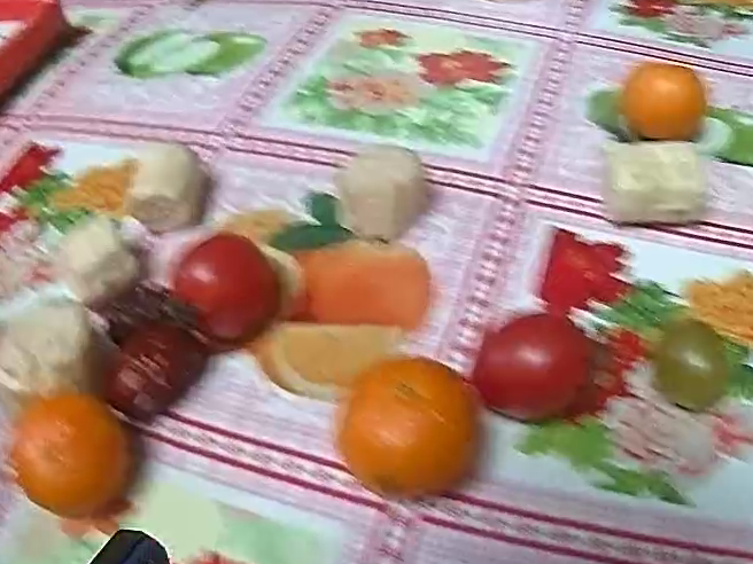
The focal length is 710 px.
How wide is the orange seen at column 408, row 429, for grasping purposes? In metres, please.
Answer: 0.034 metres
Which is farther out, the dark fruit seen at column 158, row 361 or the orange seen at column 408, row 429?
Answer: The dark fruit
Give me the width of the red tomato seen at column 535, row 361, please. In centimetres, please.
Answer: 2.9 centimetres
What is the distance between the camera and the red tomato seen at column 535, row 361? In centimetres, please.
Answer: 18.1 centimetres
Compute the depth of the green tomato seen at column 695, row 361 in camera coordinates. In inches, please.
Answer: 7.3 inches
